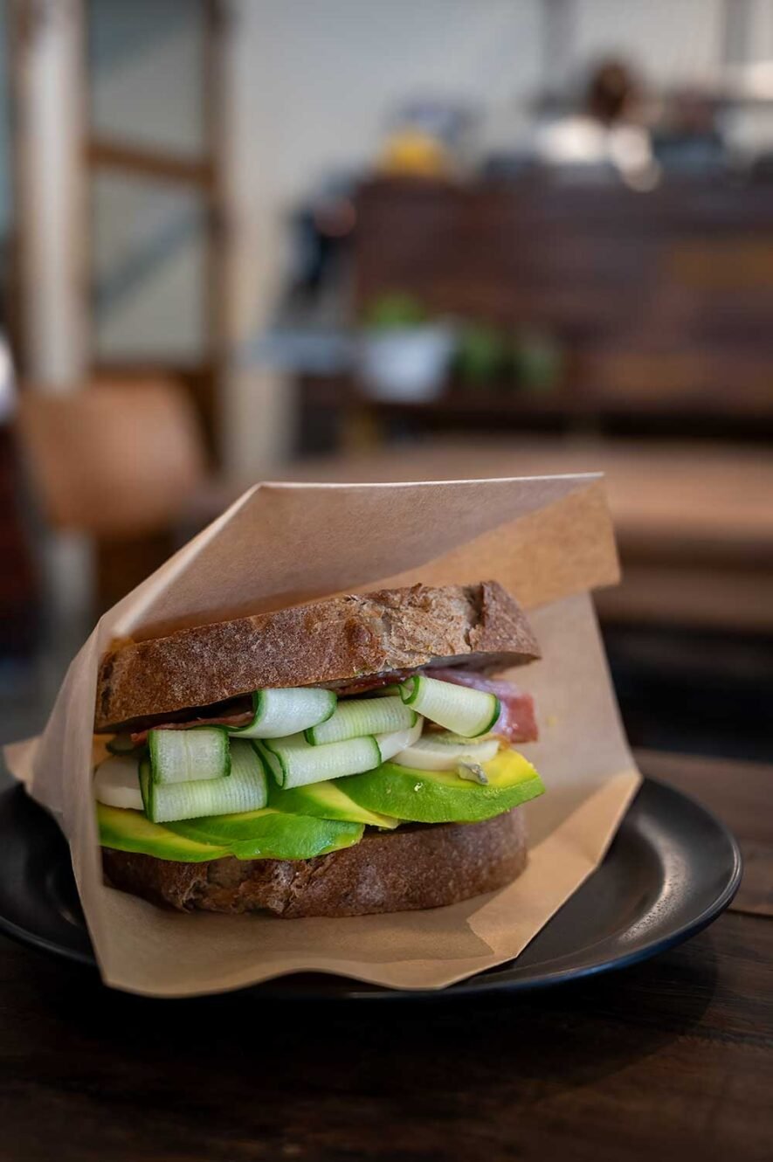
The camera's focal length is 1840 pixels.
Operator: What's the real length of the top bread slice near <314, 647>, longest dimension? Use centimetres. Round it.
Robot: 12 cm
Operator: Along whichever side is longest, how long is the bottom bread slice near <340, 875>? Use centimetres. Round it.
Robot: 12 cm
Operator: The length of the sandwich is what? Use centimetres. Round it.
Robot: 13 cm
